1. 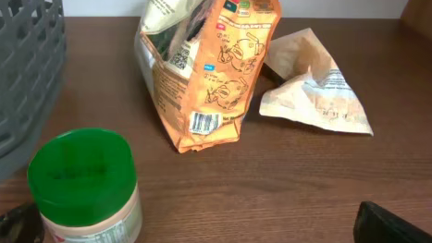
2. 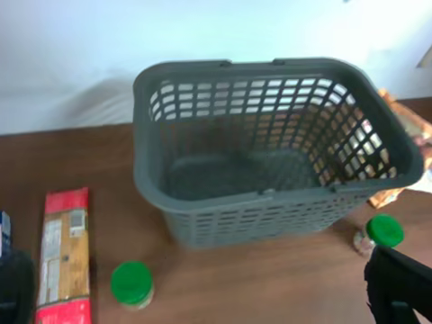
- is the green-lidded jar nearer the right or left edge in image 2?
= left
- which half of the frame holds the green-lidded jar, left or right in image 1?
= left
